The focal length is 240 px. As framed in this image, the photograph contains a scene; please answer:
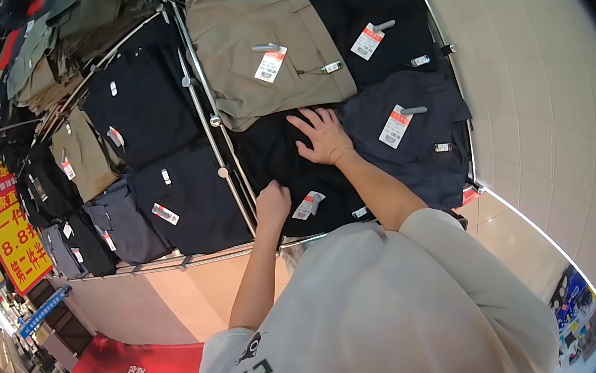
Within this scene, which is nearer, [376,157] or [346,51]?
[346,51]

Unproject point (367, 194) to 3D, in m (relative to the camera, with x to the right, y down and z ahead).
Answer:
(0.128, 0.013, 0.418)

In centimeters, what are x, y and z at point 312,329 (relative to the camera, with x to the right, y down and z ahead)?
(1.8, 14.9, 21.3)

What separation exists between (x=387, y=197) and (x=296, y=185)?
0.231 meters

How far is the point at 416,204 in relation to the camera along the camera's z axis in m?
0.312

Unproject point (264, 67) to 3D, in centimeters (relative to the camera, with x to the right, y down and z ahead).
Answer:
(-7.0, -26.7, 47.3)

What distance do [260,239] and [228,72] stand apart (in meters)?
0.380

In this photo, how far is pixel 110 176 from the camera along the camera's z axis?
58.8 centimetres

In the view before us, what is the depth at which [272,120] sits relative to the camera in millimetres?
509

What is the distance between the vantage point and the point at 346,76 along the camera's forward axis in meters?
0.460

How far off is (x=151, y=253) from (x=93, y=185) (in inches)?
13.37

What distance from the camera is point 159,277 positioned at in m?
1.749

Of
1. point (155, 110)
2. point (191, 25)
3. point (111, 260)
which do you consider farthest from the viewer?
point (111, 260)

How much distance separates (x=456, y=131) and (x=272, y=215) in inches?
18.76

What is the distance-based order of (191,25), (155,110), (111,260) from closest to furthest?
(191,25) < (155,110) < (111,260)

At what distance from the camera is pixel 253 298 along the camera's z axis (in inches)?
15.57

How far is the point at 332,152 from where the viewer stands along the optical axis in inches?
20.74

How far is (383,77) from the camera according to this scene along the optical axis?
0.452m

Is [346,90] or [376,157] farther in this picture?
[376,157]

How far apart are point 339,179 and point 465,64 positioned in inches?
17.17

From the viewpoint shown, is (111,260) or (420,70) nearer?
(420,70)

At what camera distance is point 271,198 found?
0.496 m

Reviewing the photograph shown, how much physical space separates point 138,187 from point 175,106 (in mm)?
288
